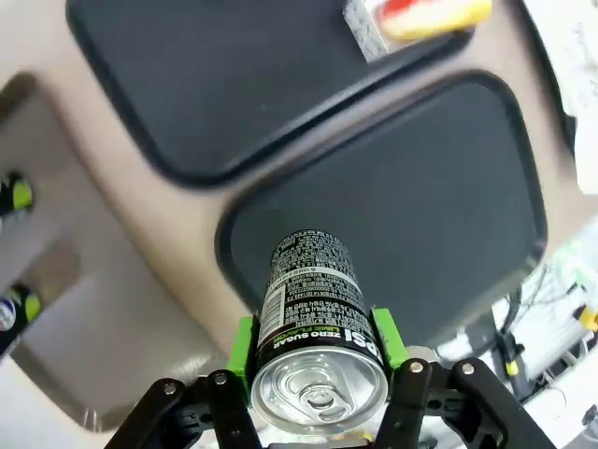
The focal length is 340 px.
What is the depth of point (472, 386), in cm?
9.1
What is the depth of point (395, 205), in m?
0.316
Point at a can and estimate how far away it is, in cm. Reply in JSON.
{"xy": [320, 383], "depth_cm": 11.1}
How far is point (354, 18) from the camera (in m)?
0.230
